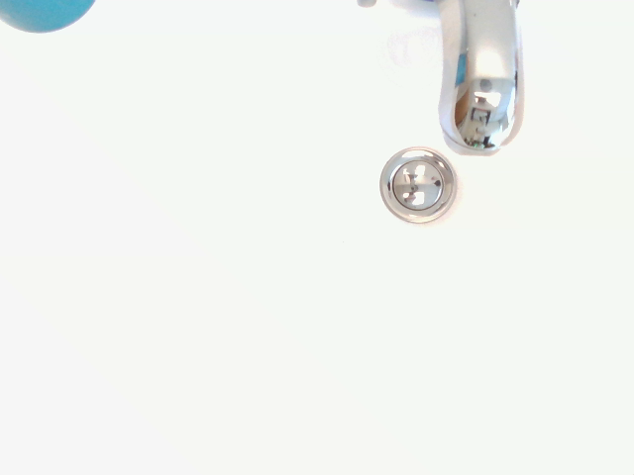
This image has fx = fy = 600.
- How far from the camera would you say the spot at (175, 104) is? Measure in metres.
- Roughly 0.451 m from the viewpoint.
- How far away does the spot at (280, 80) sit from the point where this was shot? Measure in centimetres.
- It's 44.9 cm away.
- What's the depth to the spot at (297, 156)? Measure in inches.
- It's about 17.6 in away.
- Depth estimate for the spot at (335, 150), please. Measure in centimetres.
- It's roughly 44.8 cm from the lens.
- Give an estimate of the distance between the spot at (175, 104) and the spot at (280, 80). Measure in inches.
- 3.2 in
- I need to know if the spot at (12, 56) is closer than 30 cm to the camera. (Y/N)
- N
